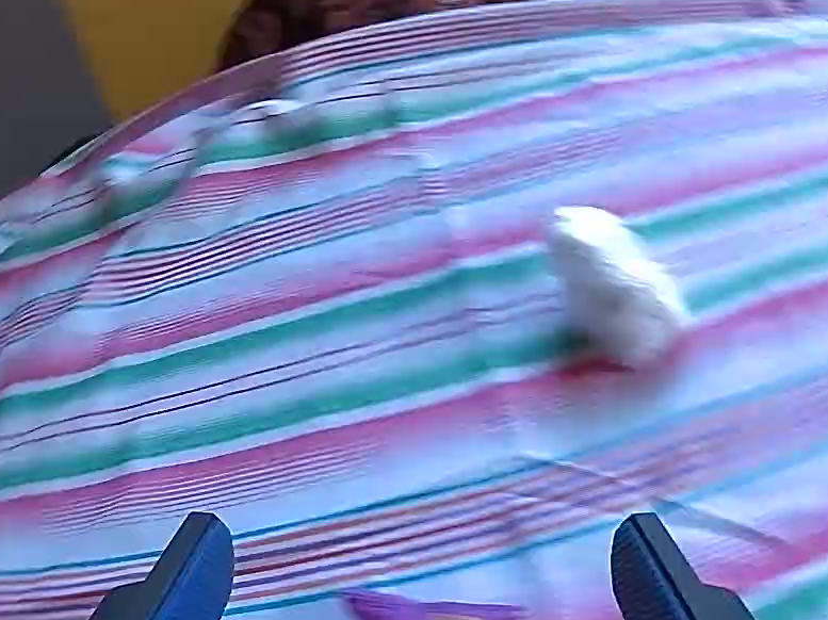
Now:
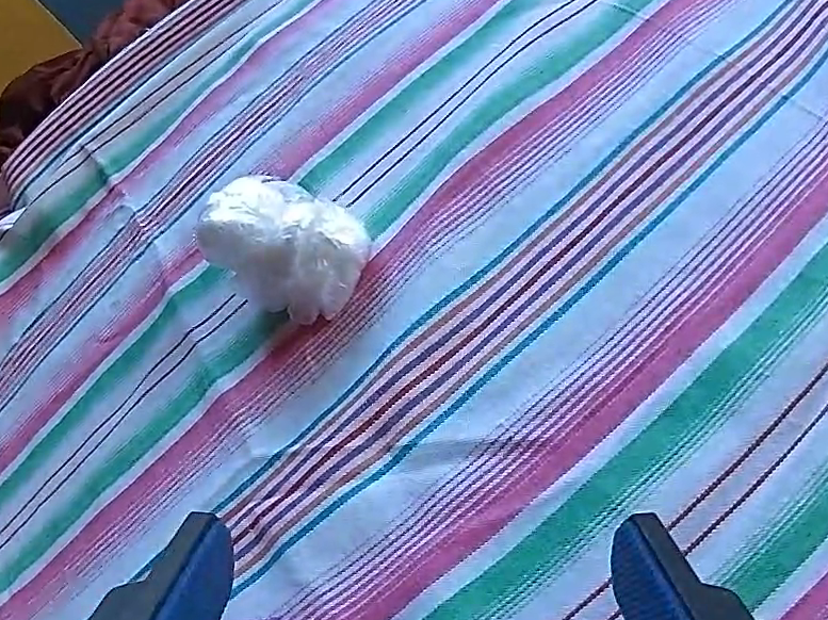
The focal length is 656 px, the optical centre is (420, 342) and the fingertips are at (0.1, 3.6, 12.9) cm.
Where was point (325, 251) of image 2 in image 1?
[657, 311]
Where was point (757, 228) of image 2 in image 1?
out of view
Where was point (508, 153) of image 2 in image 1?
[806, 303]
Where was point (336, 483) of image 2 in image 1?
[600, 509]
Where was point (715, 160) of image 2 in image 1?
out of view
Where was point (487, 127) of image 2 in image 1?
[792, 270]
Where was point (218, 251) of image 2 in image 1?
[561, 264]
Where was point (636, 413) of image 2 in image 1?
out of view
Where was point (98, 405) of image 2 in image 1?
[338, 330]
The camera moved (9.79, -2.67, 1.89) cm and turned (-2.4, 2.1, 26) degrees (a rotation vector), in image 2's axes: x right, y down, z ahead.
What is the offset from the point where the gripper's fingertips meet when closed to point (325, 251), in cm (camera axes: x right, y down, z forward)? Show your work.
Same point in image 1: (657, 311)
Lens distortion: small
Corrected for the turn = (657, 311) rotated by (2.4, -2.1, -26) degrees = (589, 190)
Disparity in x = 589 − 325 = 264 px
Pixels from centre = 589 − 420 = 169 px
Depth = (focal length × move right − pixels from centre × move ahead) ÷ disparity = (656 × 9.79 − 169 × 1.89) ÷ 264 = (6422.24 − 319.41) ÷ 264 = 6102.83 ÷ 264 = 23.1 cm
Right of the camera = (x − centre x) × depth ÷ focal length = (325 − 420) × 23.1 ÷ 656 = -3.3 cm
Down from the camera = (y − centre y) × depth ÷ focal length = (251 − 342) × 23.1 ÷ 656 = -3.2 cm
From the fingertips = (right, down, depth) − fingertips = (-3.3, -3.2, 23.1) − (0.1, 3.6, 12.9) = (-3.4, -6.8, 10.2) cm
Between the fingers? no
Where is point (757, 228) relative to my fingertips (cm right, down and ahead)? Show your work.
Same point in image 1: out of view, so can't triangulate
Depth ≈ 17.7 cm
Right of the camera ≈ 10.1 cm
Down from the camera ≈ -3.5 cm
From the fingertips = (right, down, depth) − fingertips = (10.1, -3.5, 17.7) − (0.1, 3.6, 12.9) = (10.0, -7.1, 4.8) cm
Between the fingers? no
